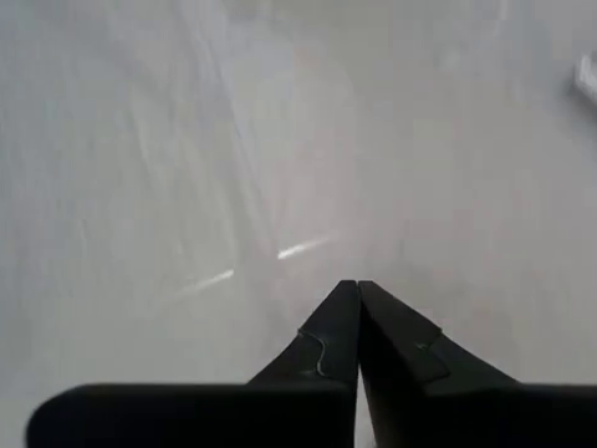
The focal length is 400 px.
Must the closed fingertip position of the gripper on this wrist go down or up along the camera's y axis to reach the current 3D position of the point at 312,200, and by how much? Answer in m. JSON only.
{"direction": "up", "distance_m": 0.030}

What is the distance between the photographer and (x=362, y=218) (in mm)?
195

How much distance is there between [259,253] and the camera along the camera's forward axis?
0.671ft

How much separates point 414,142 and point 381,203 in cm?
3.4

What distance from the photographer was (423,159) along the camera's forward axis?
0.193m

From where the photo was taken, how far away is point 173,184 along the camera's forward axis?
0.223 meters

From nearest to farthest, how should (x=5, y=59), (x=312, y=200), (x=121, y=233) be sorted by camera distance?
1. (x=312, y=200)
2. (x=121, y=233)
3. (x=5, y=59)

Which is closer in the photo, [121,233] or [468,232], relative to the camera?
[468,232]

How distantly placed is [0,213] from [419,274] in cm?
24.4

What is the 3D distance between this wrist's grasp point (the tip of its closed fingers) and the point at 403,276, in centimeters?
8.5

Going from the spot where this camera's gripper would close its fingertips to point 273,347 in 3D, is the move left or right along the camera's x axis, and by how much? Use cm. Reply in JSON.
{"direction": "left", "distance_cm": 2.8}

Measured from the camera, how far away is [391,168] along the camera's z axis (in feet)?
0.643

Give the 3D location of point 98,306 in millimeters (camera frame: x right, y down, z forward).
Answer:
(-107, 44, 221)

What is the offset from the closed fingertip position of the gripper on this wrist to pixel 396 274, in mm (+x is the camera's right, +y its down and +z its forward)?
(30, 5, 79)

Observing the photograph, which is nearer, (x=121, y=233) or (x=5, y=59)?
(x=121, y=233)

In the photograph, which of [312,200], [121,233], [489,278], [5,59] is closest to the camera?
[489,278]

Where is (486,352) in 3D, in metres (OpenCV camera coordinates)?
(0.083, 0.056, 0.172)

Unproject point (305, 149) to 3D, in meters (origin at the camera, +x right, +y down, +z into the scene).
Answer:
(0.004, -0.038, 0.208)

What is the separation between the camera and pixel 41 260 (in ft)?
0.769

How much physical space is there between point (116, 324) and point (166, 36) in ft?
0.544

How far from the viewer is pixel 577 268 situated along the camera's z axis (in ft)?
0.555

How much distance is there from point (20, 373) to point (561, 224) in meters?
0.285

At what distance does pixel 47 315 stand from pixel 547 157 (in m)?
0.270

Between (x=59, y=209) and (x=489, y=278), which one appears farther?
(x=59, y=209)

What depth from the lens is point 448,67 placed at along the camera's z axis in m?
0.198

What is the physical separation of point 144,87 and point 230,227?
101 mm

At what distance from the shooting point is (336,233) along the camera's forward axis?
19.7 cm
